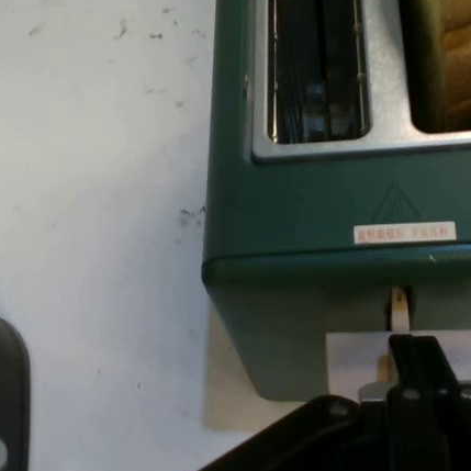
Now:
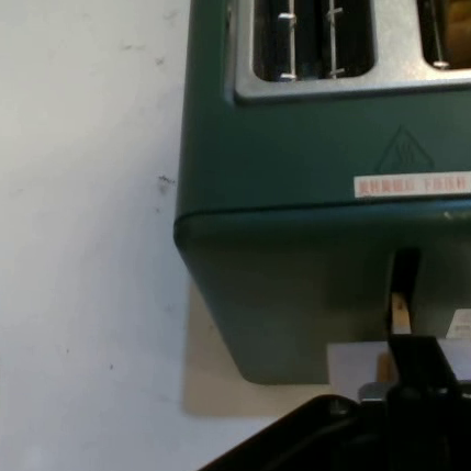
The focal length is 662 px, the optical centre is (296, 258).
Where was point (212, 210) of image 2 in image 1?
[234, 255]
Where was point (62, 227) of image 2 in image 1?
[92, 258]
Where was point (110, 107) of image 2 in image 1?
[134, 146]
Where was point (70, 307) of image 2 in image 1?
[101, 331]
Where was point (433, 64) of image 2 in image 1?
[420, 128]
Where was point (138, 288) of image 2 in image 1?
[162, 313]
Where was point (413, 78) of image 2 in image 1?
[403, 140]
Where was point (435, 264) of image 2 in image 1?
[424, 298]
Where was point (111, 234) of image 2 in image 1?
[137, 263]
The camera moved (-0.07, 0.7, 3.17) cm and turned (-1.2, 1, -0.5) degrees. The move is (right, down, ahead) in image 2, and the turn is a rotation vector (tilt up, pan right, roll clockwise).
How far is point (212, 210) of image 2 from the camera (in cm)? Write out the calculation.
Match in image 1: (234, 255)
Lens distortion: small
With the camera's turn undone = (234, 255) rotated by (1.2, -1, 0.5) degrees = (222, 241)
Parallax in y = 241 - 210 = 31 px
Pixels from centre = 241 - 258 = -17 px
Depth = (focal length * move down - pixels from centre * move ahead) / parallax = (662 * 0.7 - (-17) * 3.17) / 31 = (463.4 - (-53.89)) / 31 = 517.29 / 31 = 16.7 cm
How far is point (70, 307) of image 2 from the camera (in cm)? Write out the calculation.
Match in image 1: (101, 331)
Lens distortion: small
With the camera's turn undone = (101, 331) rotated by (1.2, -1, 0.5) degrees = (88, 316)
Parallax in x = 88 - 70 = 18 px
Pixels from centre = 88 - 296 = -208 px
Depth = (focal length * move right - pixels from centre * move ahead) / parallax = (662 * (-0.07) - (-208) * 3.17) / 18 = (-46.34 - (-659.36)) / 18 = 613.02 / 18 = 34.1 cm
